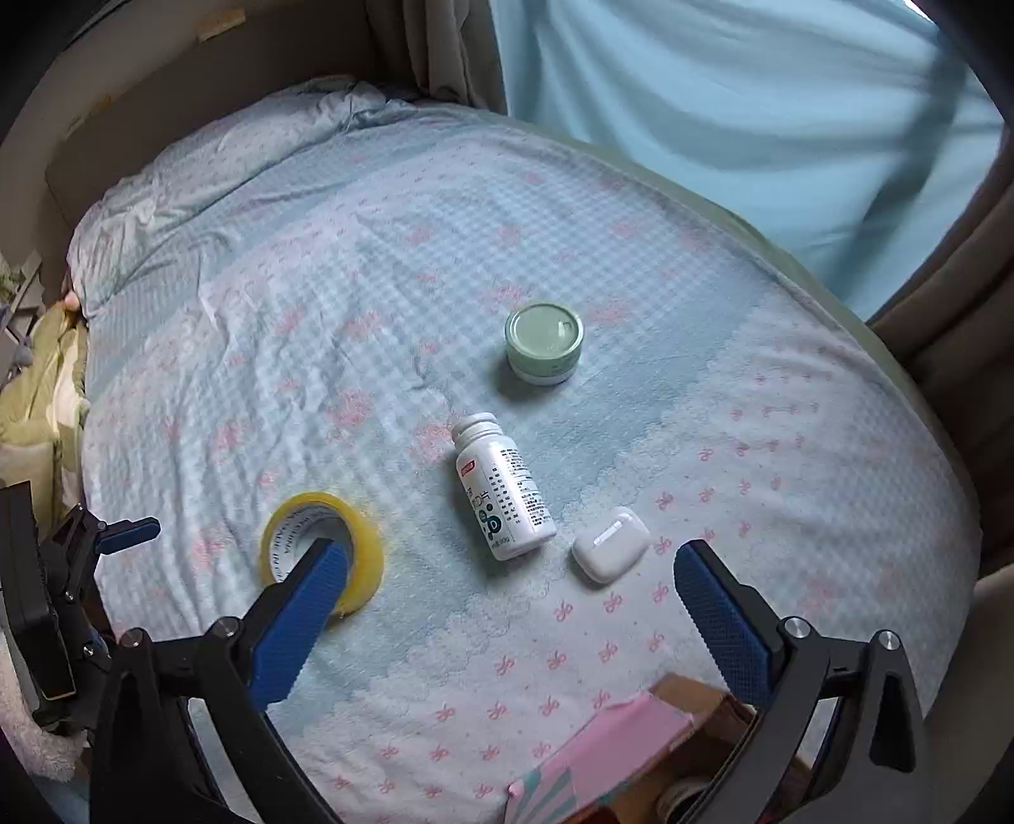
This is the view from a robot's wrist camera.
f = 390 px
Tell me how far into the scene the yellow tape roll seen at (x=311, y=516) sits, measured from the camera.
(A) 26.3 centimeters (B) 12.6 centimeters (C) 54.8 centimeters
A
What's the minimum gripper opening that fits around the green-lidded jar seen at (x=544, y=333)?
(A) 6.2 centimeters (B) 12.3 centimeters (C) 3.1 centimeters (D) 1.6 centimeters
A
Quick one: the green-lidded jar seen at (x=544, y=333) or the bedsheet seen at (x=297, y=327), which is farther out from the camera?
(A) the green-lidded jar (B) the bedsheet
B
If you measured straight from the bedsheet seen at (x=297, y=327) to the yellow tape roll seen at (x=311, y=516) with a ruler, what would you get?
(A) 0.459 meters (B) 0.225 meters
B
